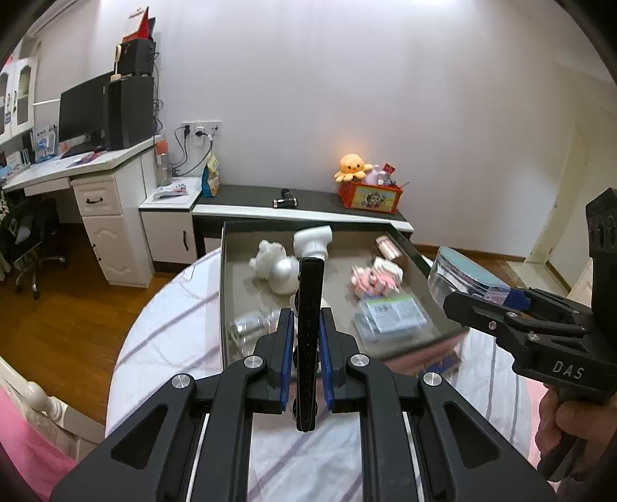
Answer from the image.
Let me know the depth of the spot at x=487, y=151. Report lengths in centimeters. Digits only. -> 130.8
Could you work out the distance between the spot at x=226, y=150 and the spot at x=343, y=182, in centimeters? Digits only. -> 71.0
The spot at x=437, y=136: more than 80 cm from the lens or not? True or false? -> true
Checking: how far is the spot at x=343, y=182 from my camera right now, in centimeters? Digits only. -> 132.7
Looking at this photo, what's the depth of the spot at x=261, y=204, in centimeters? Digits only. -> 118.3
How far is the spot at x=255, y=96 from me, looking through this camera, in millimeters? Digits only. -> 1067
